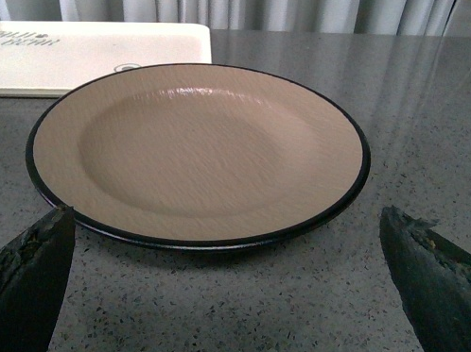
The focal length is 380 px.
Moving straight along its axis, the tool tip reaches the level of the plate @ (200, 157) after 0.16 metres.
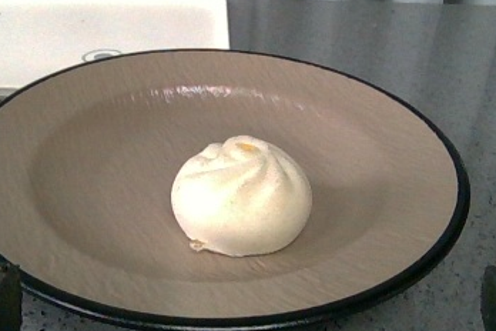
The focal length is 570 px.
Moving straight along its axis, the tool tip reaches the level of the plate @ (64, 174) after 0.16 metres.
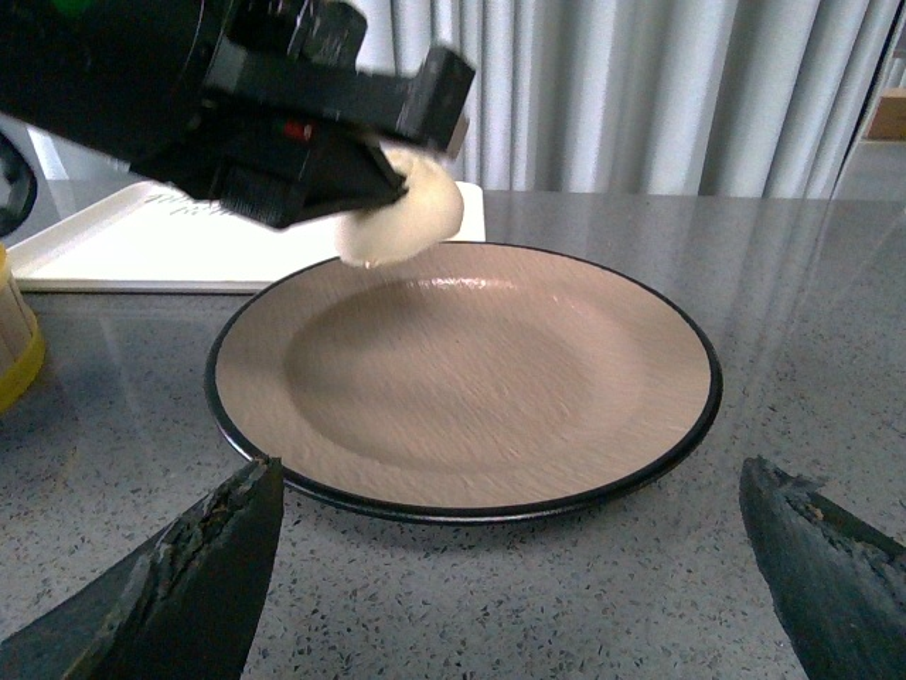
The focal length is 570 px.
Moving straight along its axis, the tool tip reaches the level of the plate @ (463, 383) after 0.16 metres.
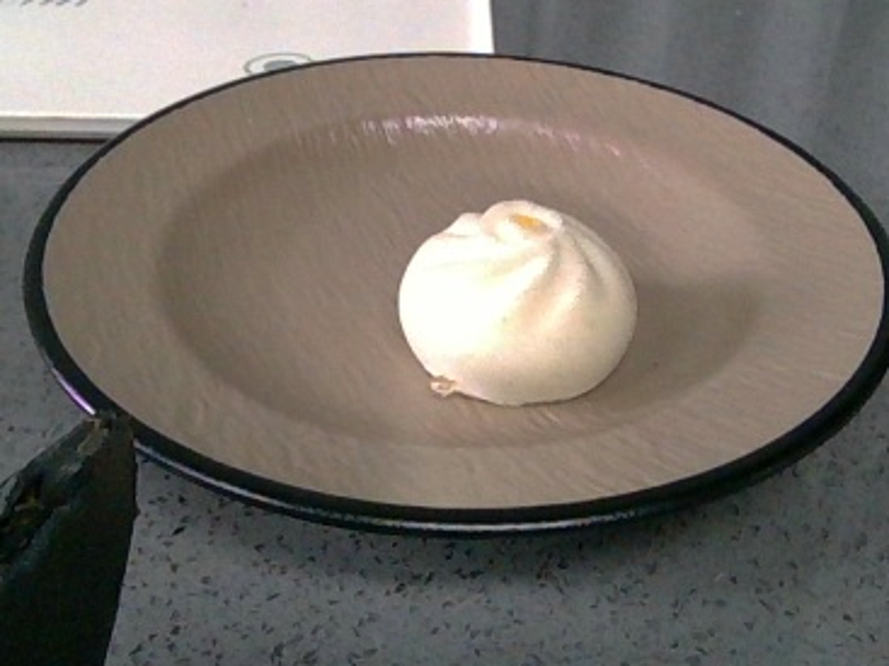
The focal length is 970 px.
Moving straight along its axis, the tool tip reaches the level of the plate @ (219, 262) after 0.16 metres.
